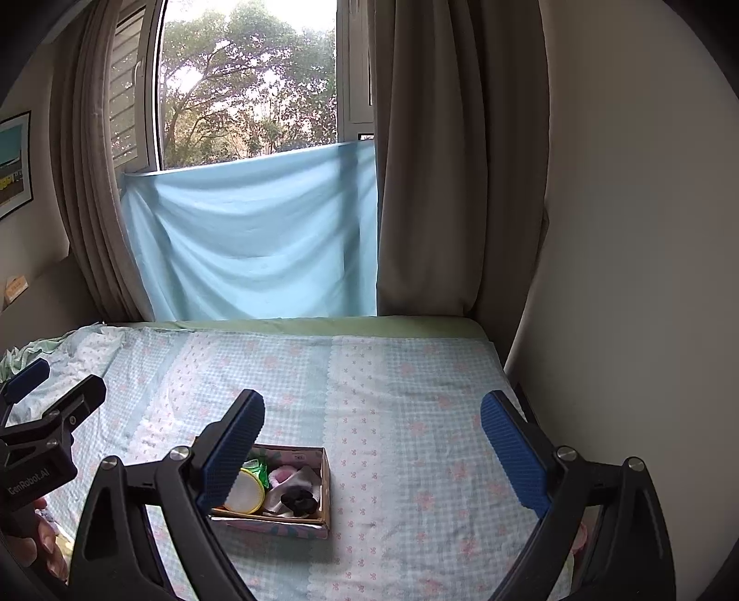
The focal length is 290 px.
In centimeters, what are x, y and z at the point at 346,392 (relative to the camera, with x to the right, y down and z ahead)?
(-6.4, 21.1, 76.5)

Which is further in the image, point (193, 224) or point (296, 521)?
point (193, 224)

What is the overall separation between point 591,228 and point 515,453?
2.472ft

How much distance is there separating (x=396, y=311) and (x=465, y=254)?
344mm

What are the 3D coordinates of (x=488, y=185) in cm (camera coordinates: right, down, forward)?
(37.7, -41.2, 77.9)

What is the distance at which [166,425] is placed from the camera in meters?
0.64

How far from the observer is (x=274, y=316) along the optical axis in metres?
1.30

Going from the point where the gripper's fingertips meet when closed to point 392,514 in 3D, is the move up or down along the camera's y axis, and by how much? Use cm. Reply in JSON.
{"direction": "down", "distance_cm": 37.6}

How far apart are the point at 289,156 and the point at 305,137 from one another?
4.15 inches

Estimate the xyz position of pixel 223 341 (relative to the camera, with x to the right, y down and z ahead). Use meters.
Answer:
(-0.526, 0.092, 0.932)

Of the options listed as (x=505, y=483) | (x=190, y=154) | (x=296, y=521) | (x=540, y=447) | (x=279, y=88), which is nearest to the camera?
(x=540, y=447)

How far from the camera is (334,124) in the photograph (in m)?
0.91

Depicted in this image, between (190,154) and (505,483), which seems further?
(190,154)

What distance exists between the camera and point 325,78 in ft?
2.64

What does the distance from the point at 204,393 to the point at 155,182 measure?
97.7 centimetres

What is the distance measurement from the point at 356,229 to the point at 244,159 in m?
0.56

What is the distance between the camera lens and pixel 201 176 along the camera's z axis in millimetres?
927

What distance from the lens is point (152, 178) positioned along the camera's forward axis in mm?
899

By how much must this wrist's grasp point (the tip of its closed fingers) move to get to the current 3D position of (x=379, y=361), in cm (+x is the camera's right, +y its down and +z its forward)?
(2.9, 10.1, 72.1)

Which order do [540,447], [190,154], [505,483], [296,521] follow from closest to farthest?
[540,447]
[296,521]
[505,483]
[190,154]

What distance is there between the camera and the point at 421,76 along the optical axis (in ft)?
1.97

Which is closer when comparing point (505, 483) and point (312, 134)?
point (505, 483)

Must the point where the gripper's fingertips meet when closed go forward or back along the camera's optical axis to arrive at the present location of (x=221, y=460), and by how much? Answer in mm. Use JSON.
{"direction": "back", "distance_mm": 53}

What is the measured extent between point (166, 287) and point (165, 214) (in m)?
0.40

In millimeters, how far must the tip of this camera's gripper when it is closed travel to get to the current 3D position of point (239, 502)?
536

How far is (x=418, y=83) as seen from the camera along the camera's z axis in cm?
61.3

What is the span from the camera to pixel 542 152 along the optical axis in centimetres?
64.9
